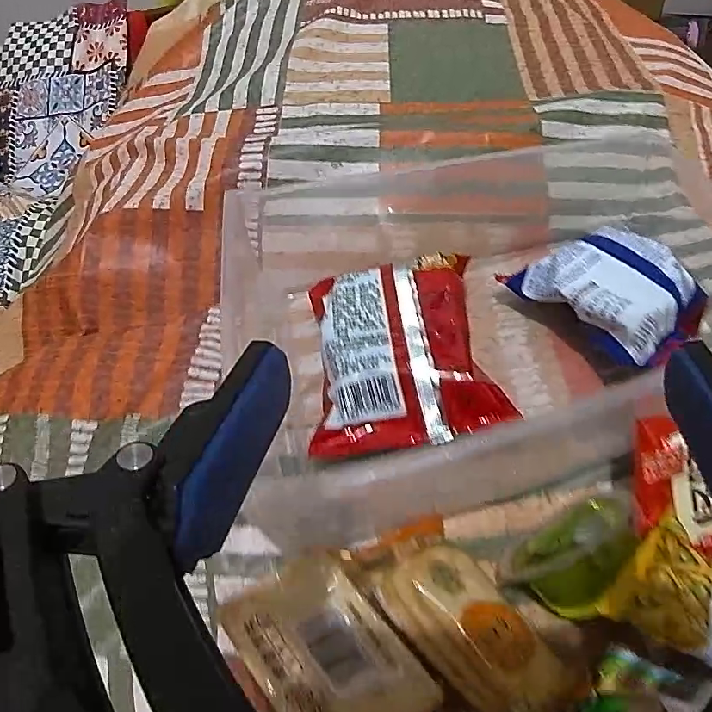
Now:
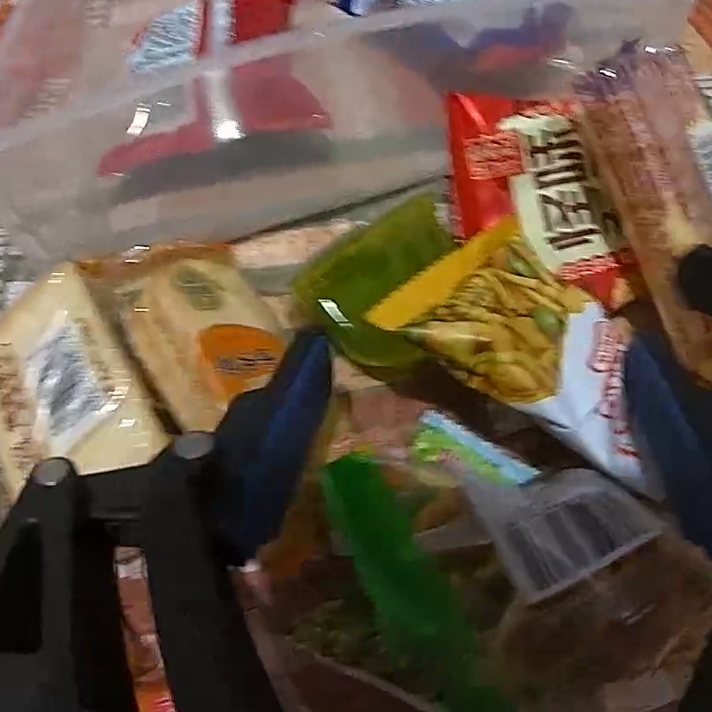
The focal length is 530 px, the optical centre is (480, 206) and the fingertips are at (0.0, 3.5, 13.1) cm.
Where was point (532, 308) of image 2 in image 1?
[693, 585]
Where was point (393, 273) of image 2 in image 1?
[603, 570]
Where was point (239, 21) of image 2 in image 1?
[425, 307]
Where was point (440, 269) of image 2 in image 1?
[637, 567]
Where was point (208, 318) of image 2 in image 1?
[459, 600]
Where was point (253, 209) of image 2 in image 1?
[460, 493]
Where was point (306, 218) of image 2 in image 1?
[504, 498]
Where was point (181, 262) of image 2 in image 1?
[427, 554]
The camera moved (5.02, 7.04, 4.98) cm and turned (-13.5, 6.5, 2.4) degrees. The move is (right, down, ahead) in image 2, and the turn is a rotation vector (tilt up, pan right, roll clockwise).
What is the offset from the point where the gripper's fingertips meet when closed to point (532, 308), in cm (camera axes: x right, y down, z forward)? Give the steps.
Same point in image 1: (693, 585)
Lens distortion: too large to triangulate
Depth by eye ≈ 12.7 cm
Right of the camera = (x - centre x) * depth / focal length = (532 - 480) * 12.7 / 530 = 1.2 cm
Down from the camera = (y - centre y) * depth / focal length = (308 - 206) * 12.7 / 530 = 2.4 cm
Offset = (right, down, depth) - fingertips = (1.2, 2.4, 12.7) - (0.0, 3.5, 13.1) = (1.2, -1.1, -0.4) cm
Between the fingers? maybe
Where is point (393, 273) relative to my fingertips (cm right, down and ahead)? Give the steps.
Same point in image 1: (603, 570)
Lens distortion: too large to triangulate
Depth by eye ≈ 14.6 cm
Right of the camera = (x - centre x) * depth / focal length = (393 - 480) * 14.6 / 530 = -2.4 cm
Down from the camera = (y - centre y) * depth / focal length = (273 - 206) * 14.6 / 530 = 1.8 cm
Offset = (right, down, depth) - fingertips = (-2.4, 1.8, 14.6) - (0.0, 3.5, 13.1) = (-2.4, -1.7, 1.5) cm
Between the fingers? no
